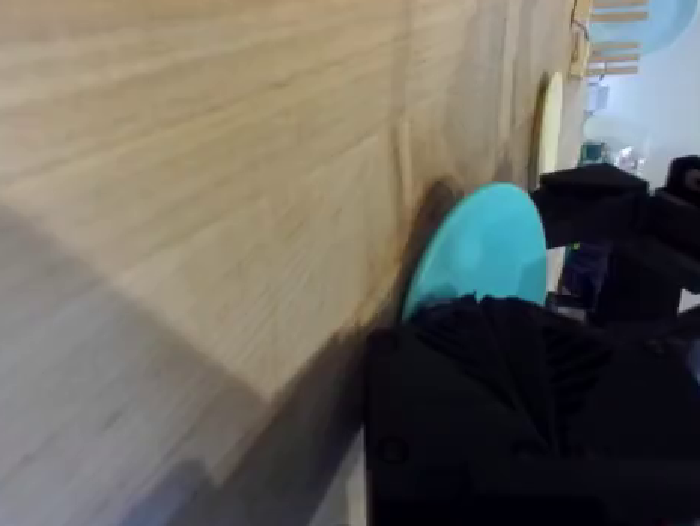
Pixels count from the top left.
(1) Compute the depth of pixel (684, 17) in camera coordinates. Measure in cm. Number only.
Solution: 60.9
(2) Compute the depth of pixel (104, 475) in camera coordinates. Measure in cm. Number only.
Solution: 8.0
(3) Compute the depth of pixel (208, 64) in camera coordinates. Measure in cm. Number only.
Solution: 8.8
